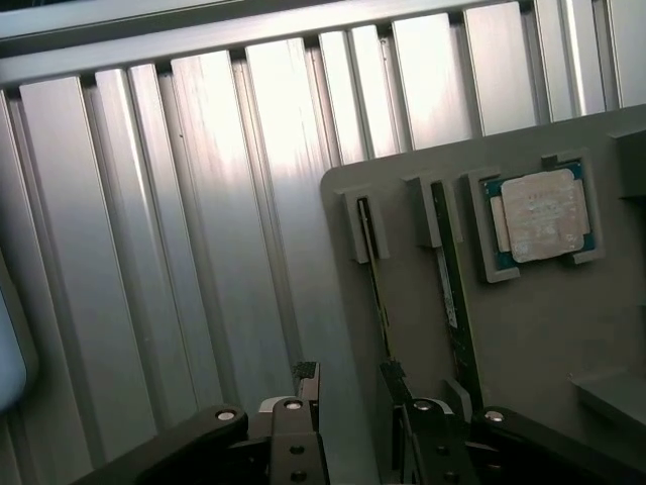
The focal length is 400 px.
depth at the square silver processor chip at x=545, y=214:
0.20 m.
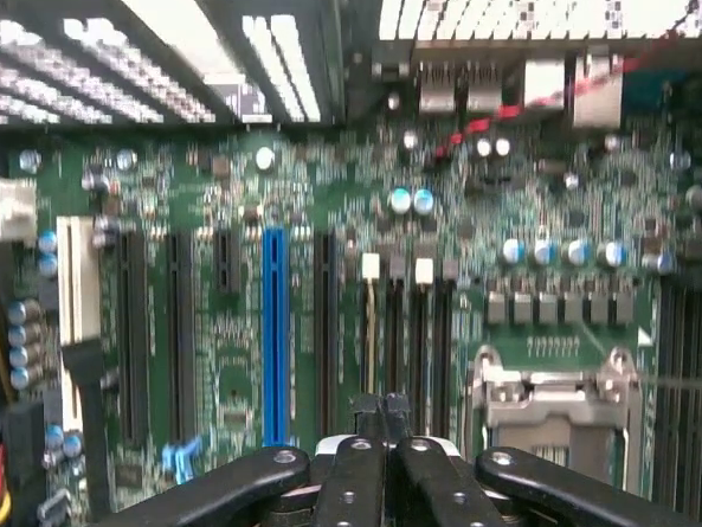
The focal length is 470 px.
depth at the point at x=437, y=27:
0.15 m.
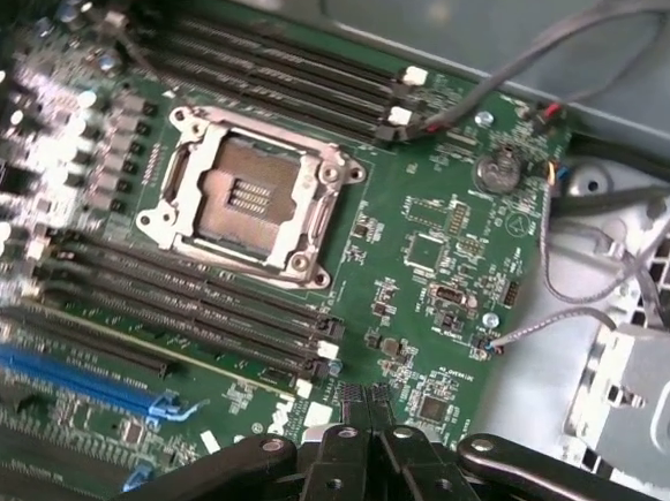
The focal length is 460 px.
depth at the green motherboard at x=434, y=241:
0.23 m.
